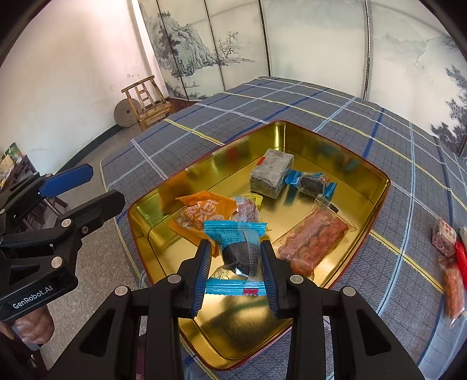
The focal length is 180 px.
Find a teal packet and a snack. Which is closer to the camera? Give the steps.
Teal packet: pixel (237, 239), depth: about 11.0 cm
Snack: pixel (273, 167), depth: about 20.3 cm
Depths: 11.0 < 20.3
Closer: teal packet
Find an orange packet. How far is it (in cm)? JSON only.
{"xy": [203, 206], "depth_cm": 16.9}
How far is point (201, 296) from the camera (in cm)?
7.9
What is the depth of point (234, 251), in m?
0.11
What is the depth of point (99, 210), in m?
0.09
